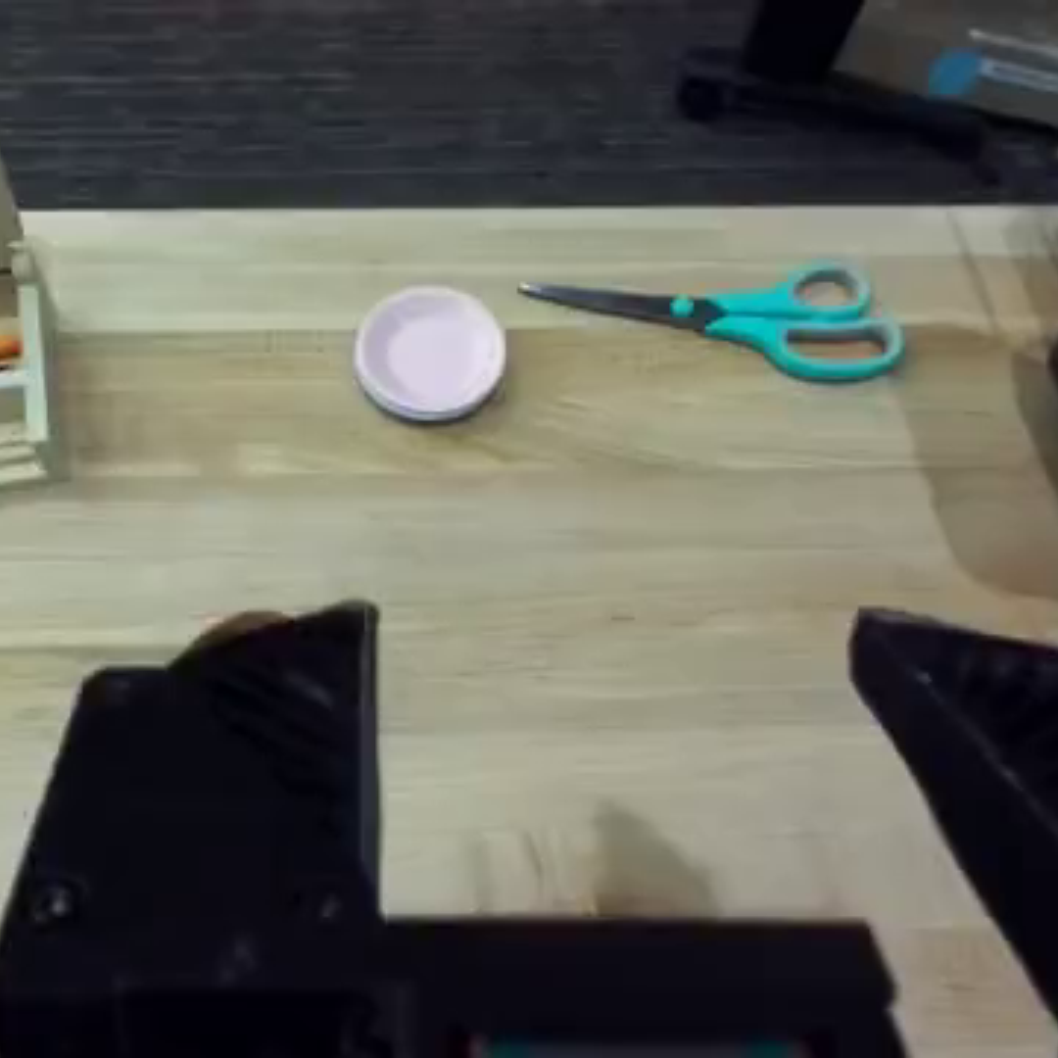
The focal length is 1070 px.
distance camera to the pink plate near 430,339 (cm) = 58.7
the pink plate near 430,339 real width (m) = 0.079
